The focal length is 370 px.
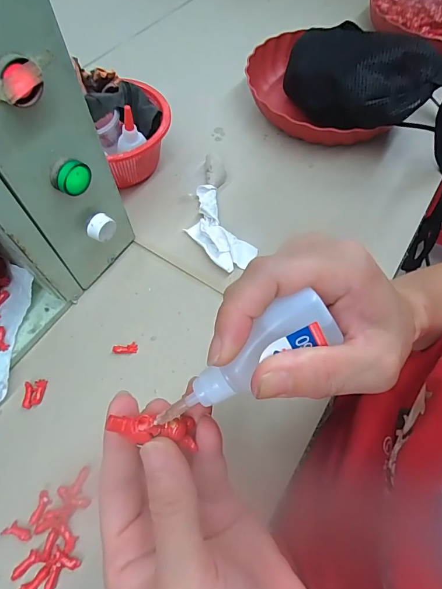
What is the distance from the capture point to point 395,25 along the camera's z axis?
1.986 ft

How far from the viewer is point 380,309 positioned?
16.3 centimetres

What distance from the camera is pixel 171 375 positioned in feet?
1.194

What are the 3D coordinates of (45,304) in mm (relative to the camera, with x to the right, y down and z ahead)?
(-179, 9, 384)

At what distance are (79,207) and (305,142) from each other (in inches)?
12.91

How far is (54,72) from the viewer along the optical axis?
23.8 centimetres

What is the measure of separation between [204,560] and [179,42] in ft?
2.605

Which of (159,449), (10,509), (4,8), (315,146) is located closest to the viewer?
(159,449)

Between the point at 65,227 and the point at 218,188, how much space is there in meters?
0.210

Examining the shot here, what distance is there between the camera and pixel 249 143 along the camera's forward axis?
512 millimetres

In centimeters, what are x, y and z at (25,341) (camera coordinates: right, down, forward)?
(-18.8, 4.4, 36.5)

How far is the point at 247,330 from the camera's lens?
0.147m

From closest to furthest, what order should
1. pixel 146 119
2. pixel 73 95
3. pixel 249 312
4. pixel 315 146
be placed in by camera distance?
pixel 249 312
pixel 73 95
pixel 146 119
pixel 315 146

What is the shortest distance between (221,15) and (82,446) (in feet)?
2.638

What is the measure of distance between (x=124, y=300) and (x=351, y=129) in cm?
35.1

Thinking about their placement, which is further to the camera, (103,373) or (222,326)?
(103,373)

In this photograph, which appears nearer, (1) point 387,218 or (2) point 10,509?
(2) point 10,509

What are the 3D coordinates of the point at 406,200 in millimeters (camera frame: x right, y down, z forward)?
(237, -120, 462)

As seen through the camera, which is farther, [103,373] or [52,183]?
[103,373]

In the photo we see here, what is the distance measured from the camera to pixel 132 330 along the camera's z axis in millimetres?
384

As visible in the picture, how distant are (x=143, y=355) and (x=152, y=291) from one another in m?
0.070

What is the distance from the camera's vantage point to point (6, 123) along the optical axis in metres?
0.232

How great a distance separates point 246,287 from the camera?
0.486 ft
